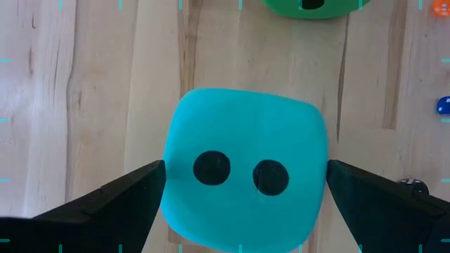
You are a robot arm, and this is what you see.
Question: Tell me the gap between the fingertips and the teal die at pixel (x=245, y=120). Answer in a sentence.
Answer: From the end effector fingertips to the teal die at pixel (x=245, y=120) it is 2.3 cm.

